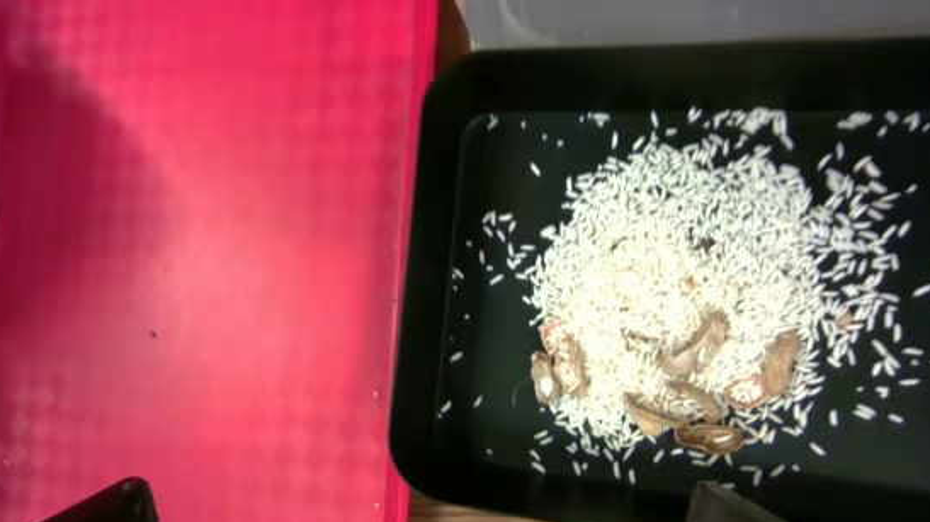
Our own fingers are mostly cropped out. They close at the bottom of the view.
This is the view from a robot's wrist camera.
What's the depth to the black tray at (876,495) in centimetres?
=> 21.5
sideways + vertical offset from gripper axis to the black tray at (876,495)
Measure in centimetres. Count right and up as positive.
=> (+18.0, -8.7)
